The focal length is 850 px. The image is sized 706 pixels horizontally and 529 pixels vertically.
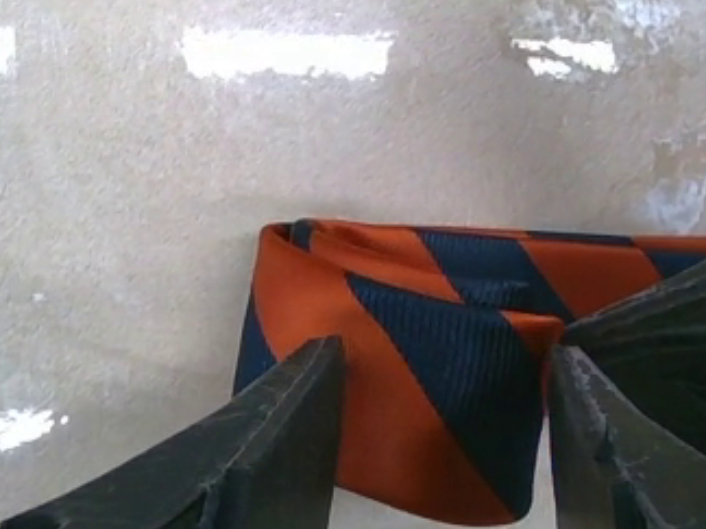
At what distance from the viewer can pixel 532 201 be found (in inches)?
7.90

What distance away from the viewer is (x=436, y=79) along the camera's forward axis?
0.194m

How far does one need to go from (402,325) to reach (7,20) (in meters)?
0.101

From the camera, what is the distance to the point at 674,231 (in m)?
0.208

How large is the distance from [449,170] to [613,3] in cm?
6.0

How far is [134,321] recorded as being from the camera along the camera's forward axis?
0.610 ft

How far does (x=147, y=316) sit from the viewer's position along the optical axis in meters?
0.186

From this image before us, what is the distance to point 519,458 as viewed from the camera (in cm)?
15.0

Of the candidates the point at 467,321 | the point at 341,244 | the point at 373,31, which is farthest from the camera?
the point at 373,31

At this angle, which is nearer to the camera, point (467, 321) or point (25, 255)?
point (467, 321)

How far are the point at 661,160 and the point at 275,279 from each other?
106 millimetres

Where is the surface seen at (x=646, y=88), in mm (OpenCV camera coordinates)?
(74, -44, 204)

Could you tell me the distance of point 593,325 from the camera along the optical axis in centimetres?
16.5

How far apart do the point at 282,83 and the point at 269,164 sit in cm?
1.8

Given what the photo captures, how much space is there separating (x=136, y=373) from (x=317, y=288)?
0.054 metres

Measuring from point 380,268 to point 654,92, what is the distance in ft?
0.303

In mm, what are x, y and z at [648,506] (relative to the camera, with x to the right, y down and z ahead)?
(28, 23, 78)

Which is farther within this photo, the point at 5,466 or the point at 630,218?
the point at 630,218

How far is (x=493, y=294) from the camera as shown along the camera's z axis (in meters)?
0.178

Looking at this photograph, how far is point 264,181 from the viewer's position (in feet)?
0.619

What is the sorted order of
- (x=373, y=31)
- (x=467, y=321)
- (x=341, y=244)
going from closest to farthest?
(x=467, y=321) → (x=341, y=244) → (x=373, y=31)

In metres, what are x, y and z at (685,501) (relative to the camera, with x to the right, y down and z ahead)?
(0.032, 0.023, 0.080)
